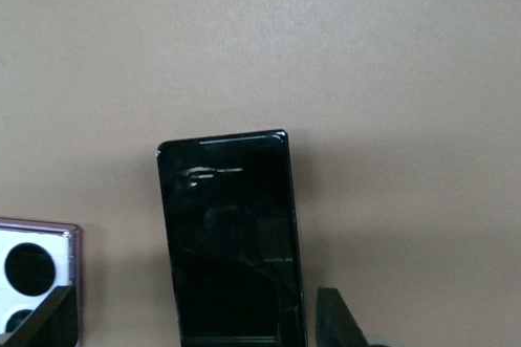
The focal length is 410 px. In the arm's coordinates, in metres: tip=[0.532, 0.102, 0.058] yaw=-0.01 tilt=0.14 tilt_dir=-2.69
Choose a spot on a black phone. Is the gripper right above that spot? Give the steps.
Black phone: at (228, 200)
Where the gripper would land: (216, 245)
Gap right in the image ≈ 0.007 m
Gap up in the image ≈ 0.024 m
Image right, in the arm's axes = (cos(yaw), sin(yaw)) = (cos(-0.01), sin(-0.01)) = (1.000, -0.010)
Image up, in the arm's axes = (-sin(yaw), cos(yaw)) = (0.010, 1.000)
Move = gap right * image right + gap up * image up = 0.007 * (1.000, -0.010) + 0.024 * (0.010, 1.000) = (0.007, 0.024) m
Goal = tip + move = (0.532, 0.102) + (0.007, 0.024) = (0.539, 0.126) m
Distance to move = sqrt(0.007^2 + 0.024^2) = 0.025 m
Lined up (within 0.02 m)? 0.025 >= 0.02, so no
